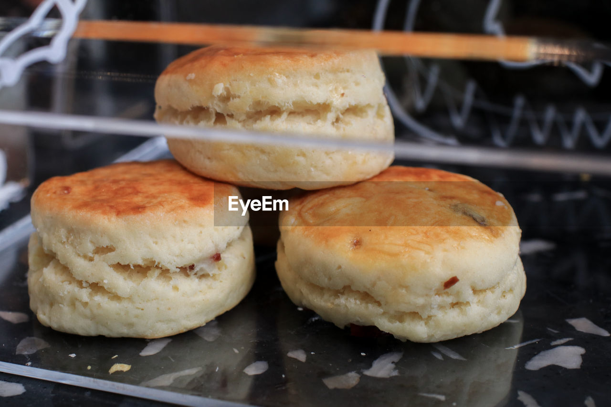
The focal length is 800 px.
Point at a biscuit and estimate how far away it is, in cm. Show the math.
Location: (404, 255)
Edge pixels: (279, 245), (521, 262)
Span in the image = √((521 − 279)² + (262 − 245)²) = 243 px
True span ≈ 6.3 cm
Depth = focal length × true span ÷ span in the image = 800 × 6.3 ÷ 243 = 20.7 cm
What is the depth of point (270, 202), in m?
0.247
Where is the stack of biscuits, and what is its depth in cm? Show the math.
Location: (325, 229)
Edge pixels: (32, 211), (512, 214)
Span in the image = √((512 − 32)² + (214 − 211)²) = 480 px
True span ≈ 12.8 cm
Depth = focal length × true span ÷ span in the image = 800 × 12.8 ÷ 480 = 21.3 cm
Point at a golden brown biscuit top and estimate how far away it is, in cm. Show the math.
Location: (401, 210)
Edge pixels: (280, 215), (510, 208)
Span in the image = √((510 − 280)² + (215 − 208)²) = 230 px
True span ≈ 6.2 cm
Depth = focal length × true span ÷ span in the image = 800 × 6.2 ÷ 230 = 21.6 cm
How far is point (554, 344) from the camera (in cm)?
21.1
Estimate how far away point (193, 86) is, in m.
0.222
